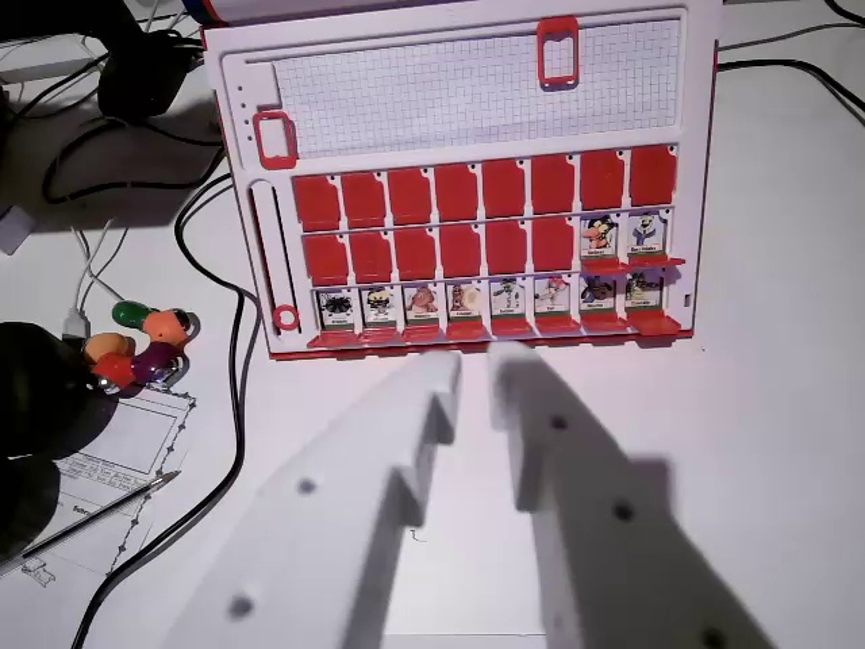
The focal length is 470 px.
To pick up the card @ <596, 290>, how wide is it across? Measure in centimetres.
About 2.3 cm

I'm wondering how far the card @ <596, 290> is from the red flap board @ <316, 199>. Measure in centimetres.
About 20.1 cm

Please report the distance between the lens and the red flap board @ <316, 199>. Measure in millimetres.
About 311 mm

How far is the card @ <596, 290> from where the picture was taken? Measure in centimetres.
About 32.5 cm

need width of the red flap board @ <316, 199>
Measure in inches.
About 1.1 in

